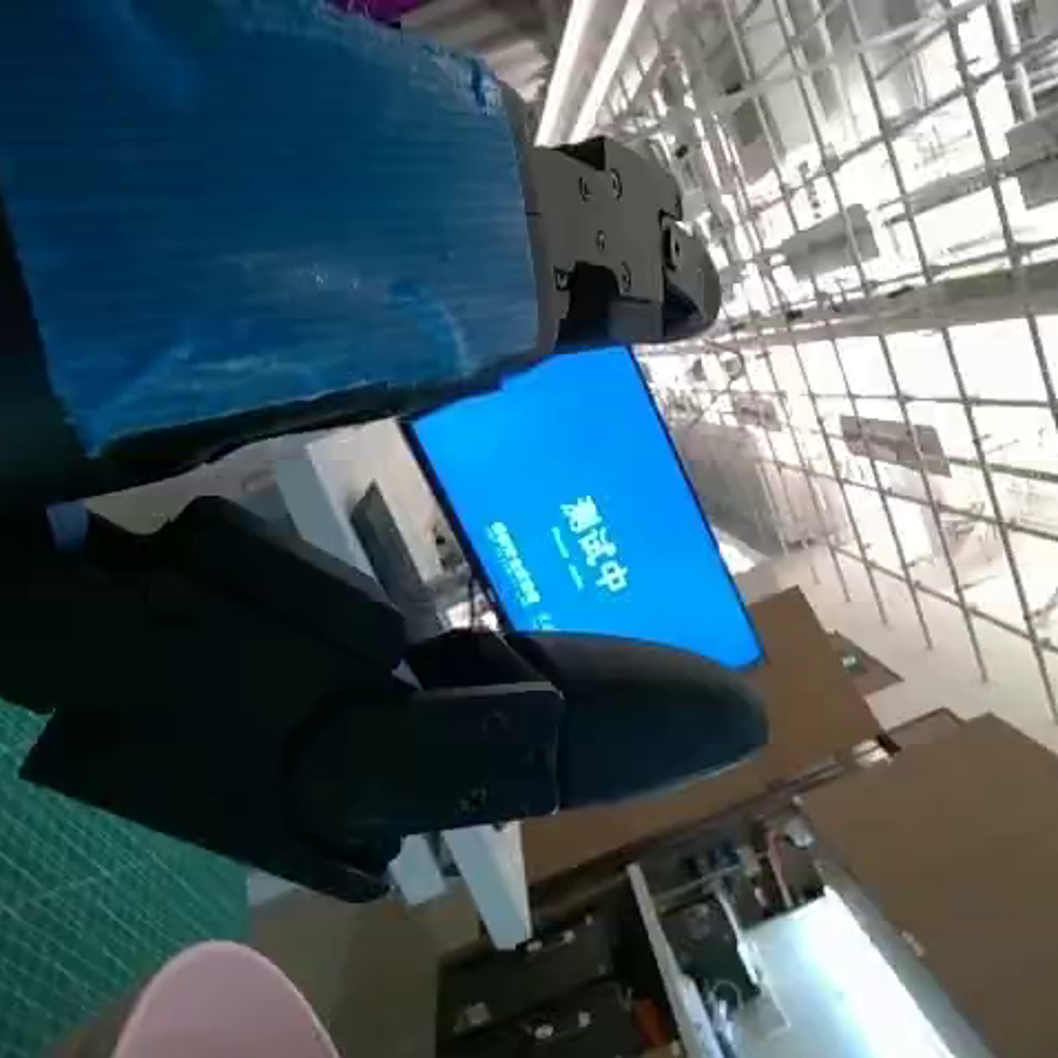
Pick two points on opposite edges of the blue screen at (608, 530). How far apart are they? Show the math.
Real size ≈ 33.5 cm
Endpoints: (486, 585), (694, 493)
Apparent size = √((694 − 486)² + (585 − 493)²) = 227 px
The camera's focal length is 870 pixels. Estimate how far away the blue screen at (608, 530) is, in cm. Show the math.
Distance from the camera = focal length × real size ÷ apparent size = 870 × 33.5 ÷ 227 = 128.4 cm
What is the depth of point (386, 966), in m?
2.696
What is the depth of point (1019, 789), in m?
3.043
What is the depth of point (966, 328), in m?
3.613
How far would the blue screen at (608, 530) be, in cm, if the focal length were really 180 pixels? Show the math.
Distance from the camera = focal length × real size ÷ apparent size = 180 × 33.5 ÷ 227 = 26.6 cm
